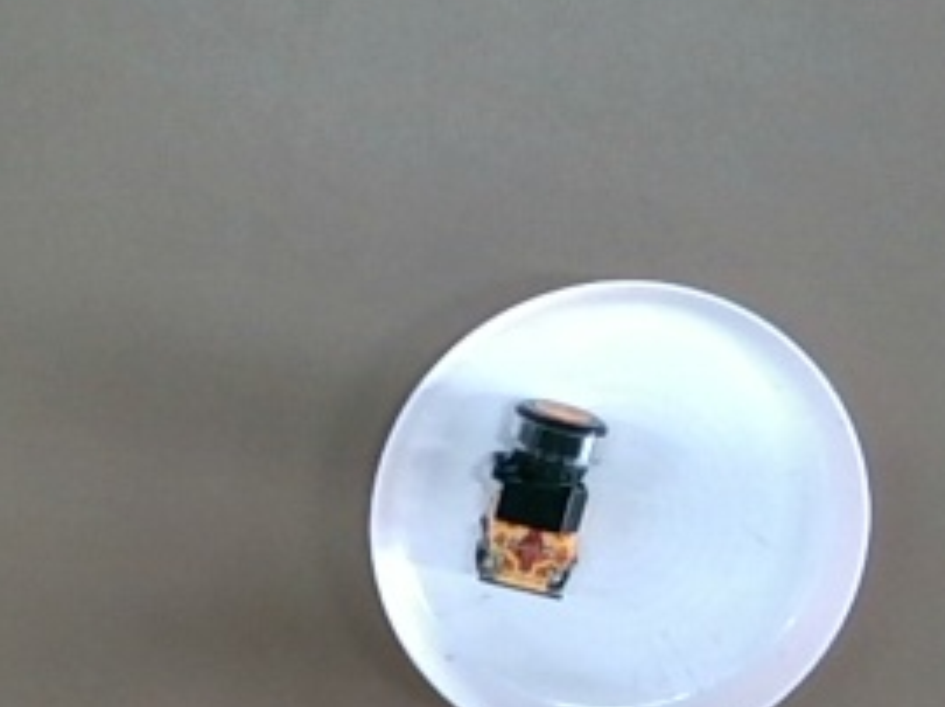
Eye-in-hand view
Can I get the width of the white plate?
About 7.2 inches.

